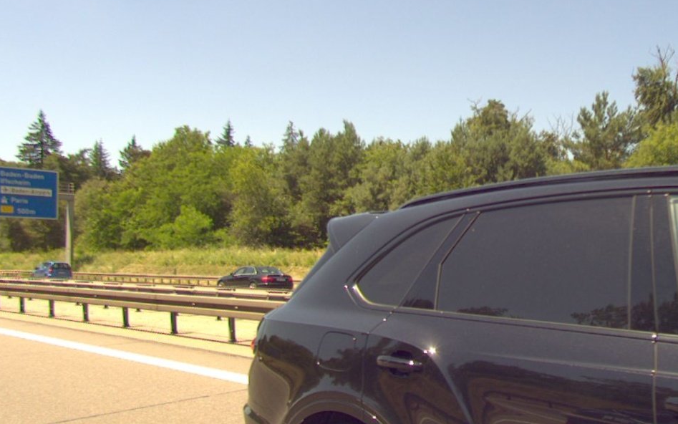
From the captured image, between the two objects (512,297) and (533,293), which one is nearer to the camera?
(512,297)

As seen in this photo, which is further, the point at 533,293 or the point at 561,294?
the point at 561,294

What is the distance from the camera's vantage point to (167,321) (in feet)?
53.0

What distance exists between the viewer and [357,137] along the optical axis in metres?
70.2

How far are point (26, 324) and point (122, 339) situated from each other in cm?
441

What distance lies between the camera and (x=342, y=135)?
77.8 m

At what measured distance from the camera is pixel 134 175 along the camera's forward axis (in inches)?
3299

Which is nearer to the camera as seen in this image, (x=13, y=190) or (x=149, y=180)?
(x=13, y=190)

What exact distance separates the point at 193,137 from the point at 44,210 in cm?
1736

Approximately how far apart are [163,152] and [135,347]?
240ft

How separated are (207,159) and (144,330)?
217 feet

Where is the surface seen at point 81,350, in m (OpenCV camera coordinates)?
(-3.82, 2.06, 11.57)

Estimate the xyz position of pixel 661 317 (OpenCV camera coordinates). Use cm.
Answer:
(136, 43, 284)

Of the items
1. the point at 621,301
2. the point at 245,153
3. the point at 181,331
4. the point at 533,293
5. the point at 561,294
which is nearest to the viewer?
the point at 621,301

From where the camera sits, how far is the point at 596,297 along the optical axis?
131 inches

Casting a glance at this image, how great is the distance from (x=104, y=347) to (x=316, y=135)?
6933 cm

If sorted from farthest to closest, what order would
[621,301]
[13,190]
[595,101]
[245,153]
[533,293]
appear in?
[245,153]
[13,190]
[595,101]
[533,293]
[621,301]

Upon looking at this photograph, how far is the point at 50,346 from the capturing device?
12281mm

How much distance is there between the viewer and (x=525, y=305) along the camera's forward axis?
341 cm

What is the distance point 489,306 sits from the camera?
326 cm

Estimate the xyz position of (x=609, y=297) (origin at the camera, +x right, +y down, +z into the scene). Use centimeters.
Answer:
(144, 44, 362)

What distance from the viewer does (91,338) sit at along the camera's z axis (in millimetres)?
12977

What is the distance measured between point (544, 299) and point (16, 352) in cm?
1028
